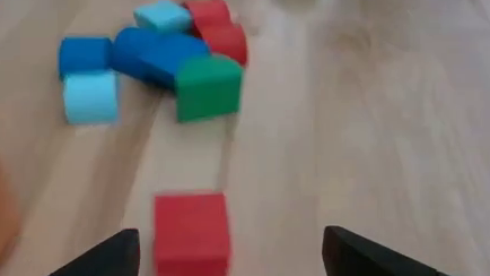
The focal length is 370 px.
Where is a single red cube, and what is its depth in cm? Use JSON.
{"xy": [191, 240], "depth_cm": 13.7}
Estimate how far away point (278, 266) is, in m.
0.16
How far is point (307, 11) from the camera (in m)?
0.30
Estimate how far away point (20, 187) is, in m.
0.19
